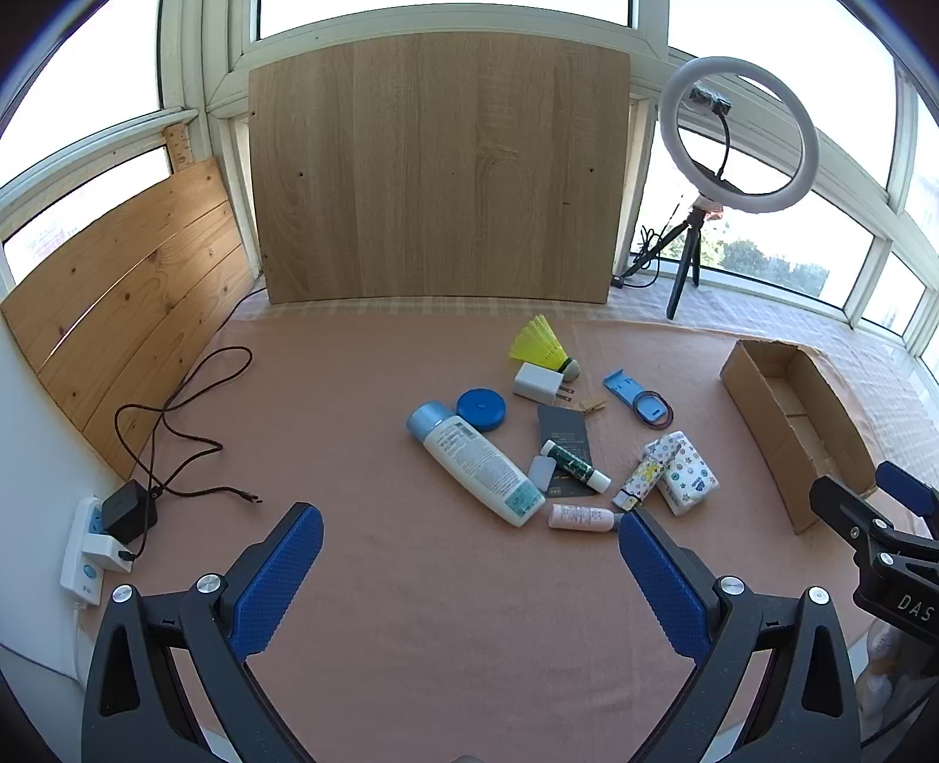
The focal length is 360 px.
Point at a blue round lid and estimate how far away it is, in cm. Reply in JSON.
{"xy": [482, 408], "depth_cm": 35.9}
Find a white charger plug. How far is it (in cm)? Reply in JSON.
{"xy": [537, 383], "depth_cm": 37.1}
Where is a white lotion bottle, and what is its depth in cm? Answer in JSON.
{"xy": [476, 464], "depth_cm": 30.1}
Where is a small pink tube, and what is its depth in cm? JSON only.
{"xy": [581, 518], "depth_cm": 27.3}
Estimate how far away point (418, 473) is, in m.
0.32
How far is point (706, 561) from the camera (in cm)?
25.4
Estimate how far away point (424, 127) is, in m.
0.37
